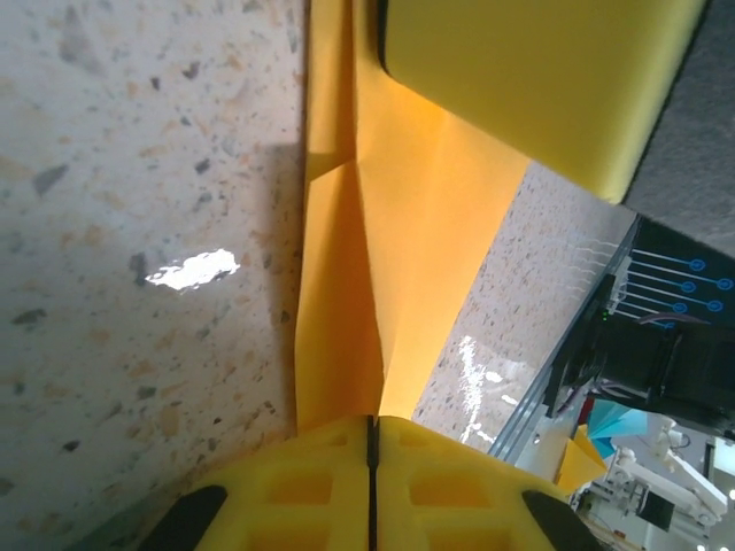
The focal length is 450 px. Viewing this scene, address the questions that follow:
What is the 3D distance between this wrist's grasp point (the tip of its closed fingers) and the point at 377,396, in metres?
0.009

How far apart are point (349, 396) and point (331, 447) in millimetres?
20

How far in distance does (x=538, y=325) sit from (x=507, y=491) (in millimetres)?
222

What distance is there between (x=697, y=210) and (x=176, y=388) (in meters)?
0.077

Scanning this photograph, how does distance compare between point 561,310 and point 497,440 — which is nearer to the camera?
point 497,440

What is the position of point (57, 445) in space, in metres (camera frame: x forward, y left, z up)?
(0.053, 0.037, -0.020)

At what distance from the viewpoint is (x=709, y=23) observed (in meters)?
0.047

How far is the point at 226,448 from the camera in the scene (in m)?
0.077

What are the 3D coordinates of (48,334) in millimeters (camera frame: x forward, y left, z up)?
(48, 35, -7)

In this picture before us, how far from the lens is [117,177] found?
4.9 cm

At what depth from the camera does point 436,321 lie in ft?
0.436

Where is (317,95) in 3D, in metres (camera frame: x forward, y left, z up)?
(0.068, 0.008, 0.027)

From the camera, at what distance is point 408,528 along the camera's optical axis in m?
0.055

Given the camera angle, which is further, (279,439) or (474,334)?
(474,334)

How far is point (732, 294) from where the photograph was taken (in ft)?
1.998

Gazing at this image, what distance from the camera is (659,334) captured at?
407mm

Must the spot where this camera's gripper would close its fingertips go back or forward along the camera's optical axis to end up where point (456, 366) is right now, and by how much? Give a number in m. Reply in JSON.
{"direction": "forward", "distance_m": 0.074}

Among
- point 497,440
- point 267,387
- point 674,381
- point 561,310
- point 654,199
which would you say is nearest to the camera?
point 654,199

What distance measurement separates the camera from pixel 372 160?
0.264 ft

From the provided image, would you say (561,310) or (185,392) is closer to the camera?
(185,392)

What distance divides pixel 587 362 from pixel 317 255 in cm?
40.0

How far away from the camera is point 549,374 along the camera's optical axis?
37.5 centimetres

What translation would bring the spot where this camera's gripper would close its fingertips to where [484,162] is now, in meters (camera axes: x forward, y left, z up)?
(0.029, -0.031, 0.065)

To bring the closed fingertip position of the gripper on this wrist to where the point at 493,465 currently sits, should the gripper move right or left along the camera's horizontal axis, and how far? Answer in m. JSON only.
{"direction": "right", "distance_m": 0.018}

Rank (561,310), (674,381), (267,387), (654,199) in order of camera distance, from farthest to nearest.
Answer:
(674,381) > (561,310) > (267,387) > (654,199)

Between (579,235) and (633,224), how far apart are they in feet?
1.221

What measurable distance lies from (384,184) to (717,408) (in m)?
0.405
